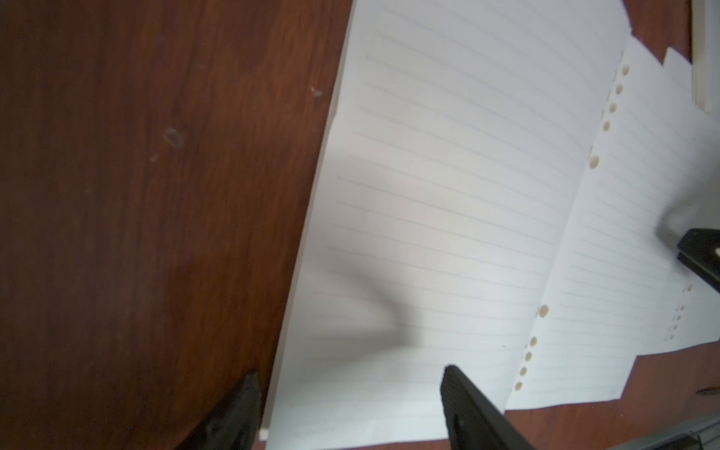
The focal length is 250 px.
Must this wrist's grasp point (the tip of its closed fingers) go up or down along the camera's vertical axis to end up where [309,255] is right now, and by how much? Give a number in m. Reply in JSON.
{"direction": "up", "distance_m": 0.041}

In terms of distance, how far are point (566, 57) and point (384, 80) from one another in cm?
9.4

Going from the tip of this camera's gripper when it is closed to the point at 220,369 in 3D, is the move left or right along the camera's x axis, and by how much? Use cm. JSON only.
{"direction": "left", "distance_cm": 4.8}

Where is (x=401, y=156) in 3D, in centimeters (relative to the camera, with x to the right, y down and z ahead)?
(1.8, -2.6, 9.8)

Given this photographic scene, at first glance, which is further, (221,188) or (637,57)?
(637,57)

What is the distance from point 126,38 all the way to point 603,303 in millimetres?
274

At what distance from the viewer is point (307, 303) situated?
0.097 meters

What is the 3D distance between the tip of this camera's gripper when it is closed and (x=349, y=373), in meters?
0.019

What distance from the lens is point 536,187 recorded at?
12.4 centimetres

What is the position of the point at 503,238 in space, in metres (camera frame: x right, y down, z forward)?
(0.072, 0.005, 0.122)

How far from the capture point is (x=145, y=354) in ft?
0.263

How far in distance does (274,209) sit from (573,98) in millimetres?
150

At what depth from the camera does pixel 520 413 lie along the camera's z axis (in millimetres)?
166

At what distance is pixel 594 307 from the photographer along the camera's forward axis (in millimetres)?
171

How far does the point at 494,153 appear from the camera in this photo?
0.364 ft

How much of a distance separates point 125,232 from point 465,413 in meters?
0.111

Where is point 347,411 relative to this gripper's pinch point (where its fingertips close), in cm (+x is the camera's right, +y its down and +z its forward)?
(-0.4, 2.7, 1.9)

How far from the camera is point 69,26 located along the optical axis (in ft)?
0.200

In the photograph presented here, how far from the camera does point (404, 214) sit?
10.3 cm

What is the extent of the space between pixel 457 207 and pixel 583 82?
0.299 feet

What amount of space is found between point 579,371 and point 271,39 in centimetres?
26.3

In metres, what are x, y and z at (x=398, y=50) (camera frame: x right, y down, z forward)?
(0.015, -0.060, 0.090)

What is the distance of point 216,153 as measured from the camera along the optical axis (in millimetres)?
77

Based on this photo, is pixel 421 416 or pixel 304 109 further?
pixel 421 416

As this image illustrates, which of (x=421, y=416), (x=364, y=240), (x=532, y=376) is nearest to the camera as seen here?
(x=364, y=240)

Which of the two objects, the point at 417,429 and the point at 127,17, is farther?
the point at 417,429

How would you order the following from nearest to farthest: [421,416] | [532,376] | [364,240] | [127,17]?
[127,17] → [364,240] → [421,416] → [532,376]
